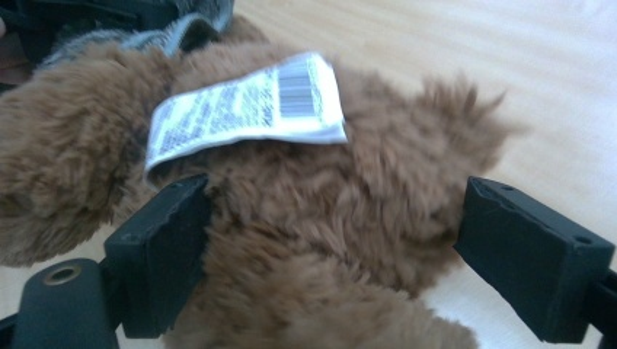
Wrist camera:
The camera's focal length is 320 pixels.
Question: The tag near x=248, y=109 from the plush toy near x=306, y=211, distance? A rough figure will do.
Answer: Approximately 4cm.

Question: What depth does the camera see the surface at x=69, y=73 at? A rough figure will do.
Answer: It's roughly 12cm from the lens.

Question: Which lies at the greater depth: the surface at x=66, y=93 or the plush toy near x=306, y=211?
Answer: The surface at x=66, y=93 is further.

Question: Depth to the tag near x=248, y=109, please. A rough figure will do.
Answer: About 10cm from the camera.

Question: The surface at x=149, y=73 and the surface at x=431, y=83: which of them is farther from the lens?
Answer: The surface at x=431, y=83, I'd say.

